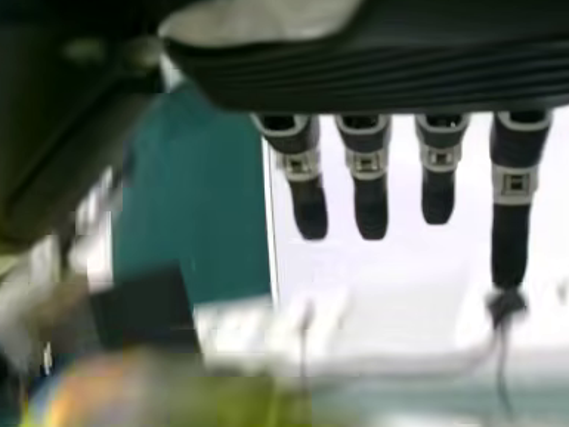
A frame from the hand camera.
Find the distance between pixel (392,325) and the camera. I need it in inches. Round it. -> I'd estimate 22 inches.
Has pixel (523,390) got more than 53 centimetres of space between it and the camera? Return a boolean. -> false
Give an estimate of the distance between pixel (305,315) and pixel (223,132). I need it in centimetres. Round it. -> Roughly 36 centimetres.
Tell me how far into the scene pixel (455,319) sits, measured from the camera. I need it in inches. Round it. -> Looks like 20 inches.
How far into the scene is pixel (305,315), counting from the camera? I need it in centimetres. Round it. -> Somewhere near 71 centimetres.
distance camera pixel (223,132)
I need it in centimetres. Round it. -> About 92 centimetres from the camera.
